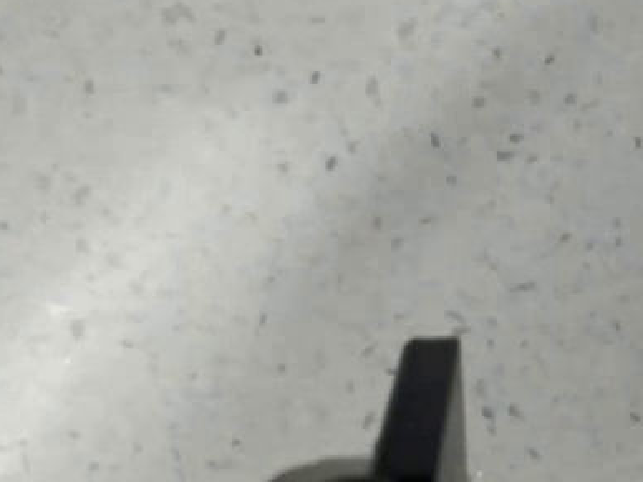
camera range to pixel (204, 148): 241mm
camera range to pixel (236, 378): 246mm
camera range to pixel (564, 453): 230mm
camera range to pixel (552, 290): 226mm
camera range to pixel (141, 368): 251mm
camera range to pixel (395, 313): 235mm
